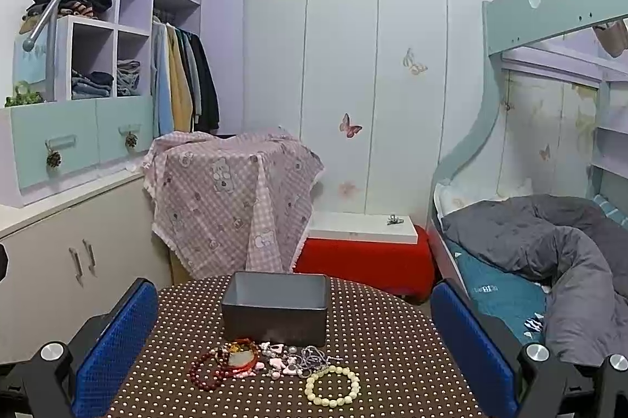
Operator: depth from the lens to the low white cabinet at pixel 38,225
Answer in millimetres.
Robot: 712 millimetres
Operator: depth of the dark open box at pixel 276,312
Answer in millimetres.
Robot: 420 millimetres
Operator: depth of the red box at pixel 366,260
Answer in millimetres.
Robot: 1606 millimetres
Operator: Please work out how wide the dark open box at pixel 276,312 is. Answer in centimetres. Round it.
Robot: 14 centimetres
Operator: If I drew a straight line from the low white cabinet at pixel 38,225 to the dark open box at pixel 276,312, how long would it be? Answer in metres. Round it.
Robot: 0.72 metres
